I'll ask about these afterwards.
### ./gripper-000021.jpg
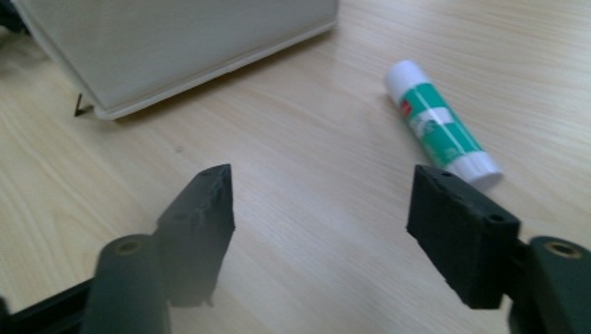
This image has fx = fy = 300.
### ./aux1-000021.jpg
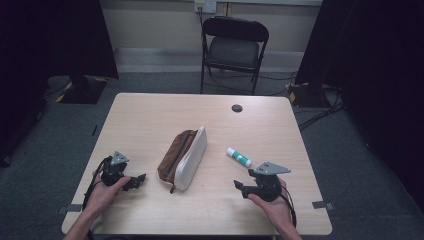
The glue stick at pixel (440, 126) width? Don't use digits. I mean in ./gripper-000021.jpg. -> Three centimetres.
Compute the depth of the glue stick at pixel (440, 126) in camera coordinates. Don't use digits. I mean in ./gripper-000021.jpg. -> Seventeen centimetres.
